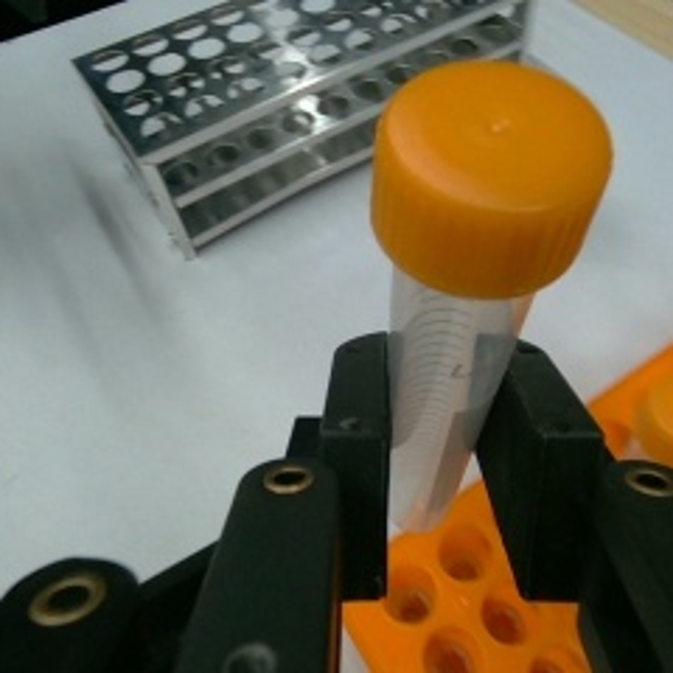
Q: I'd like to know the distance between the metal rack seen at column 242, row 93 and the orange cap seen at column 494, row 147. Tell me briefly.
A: Close to 286 mm.
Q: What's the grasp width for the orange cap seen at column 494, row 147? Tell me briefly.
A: 19 mm, roughly.
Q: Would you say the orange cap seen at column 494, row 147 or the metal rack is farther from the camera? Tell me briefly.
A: Probably the metal rack.
